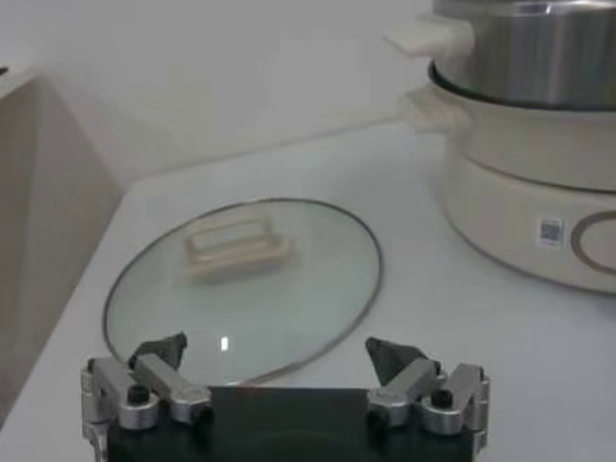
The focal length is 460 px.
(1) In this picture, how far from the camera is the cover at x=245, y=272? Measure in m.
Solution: Depth: 0.464 meters.
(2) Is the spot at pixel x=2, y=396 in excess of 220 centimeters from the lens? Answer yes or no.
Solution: no
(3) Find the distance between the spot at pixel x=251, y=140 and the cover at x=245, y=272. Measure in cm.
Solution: I get 31.0 centimeters.
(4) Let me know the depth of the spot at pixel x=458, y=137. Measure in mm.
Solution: 376 millimeters or so.
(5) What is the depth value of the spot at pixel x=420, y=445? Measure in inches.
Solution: Depth: 5.3 inches.
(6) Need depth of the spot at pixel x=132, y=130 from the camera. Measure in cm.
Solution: Somewhere near 68.9 centimeters.
